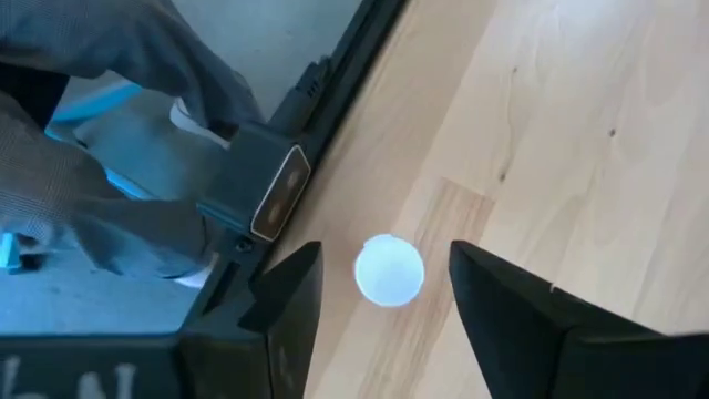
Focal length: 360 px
### 6 centimeters of clearance, enough for the white cap?
yes

### Along the viewing direction, how far away is the white cap?
approx. 13.9 centimeters

